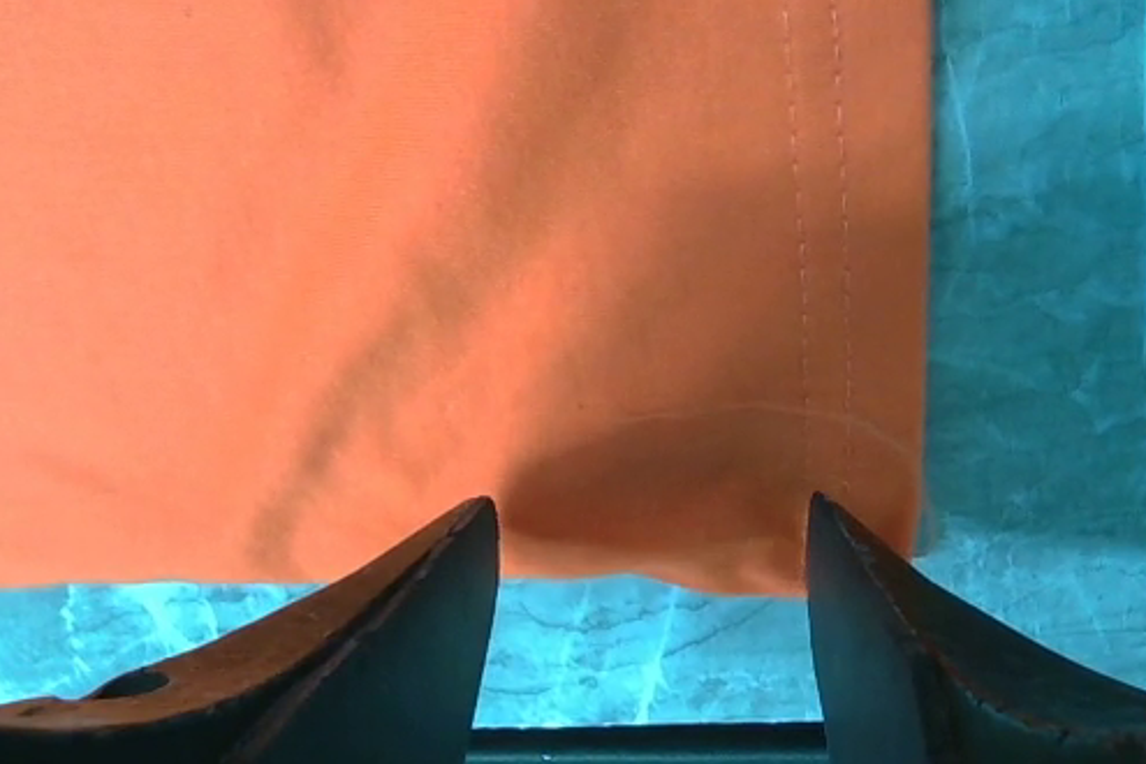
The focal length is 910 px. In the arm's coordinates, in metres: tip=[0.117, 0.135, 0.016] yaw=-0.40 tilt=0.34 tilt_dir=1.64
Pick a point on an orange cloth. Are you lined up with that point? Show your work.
Orange cloth: pixel (366, 195)
Where the gripper would land: (658, 494)
Offset right in the image ≈ -0.043 m
Offset up in the image ≈ 0.050 m
Image right, in the arm's axes = (cos(yaw), sin(yaw)) = (cos(-0.40), sin(-0.40)) = (0.921, -0.389)
Image up, in the arm's axes = (-sin(yaw), cos(yaw)) = (0.389, 0.921)
Move = offset right * image right + offset up * image up = -0.043 * (0.921, -0.389) + 0.050 * (0.389, 0.921) = (-0.020, 0.063) m
Target = tip + move = (0.117, 0.135) + (-0.020, 0.063) = (0.097, 0.198) m
Length of the move = sqrt((-0.020)^2 + 0.063^2) = 0.066 m
Lined up (within 0.02 m)? 0.066 >= 0.02, so no
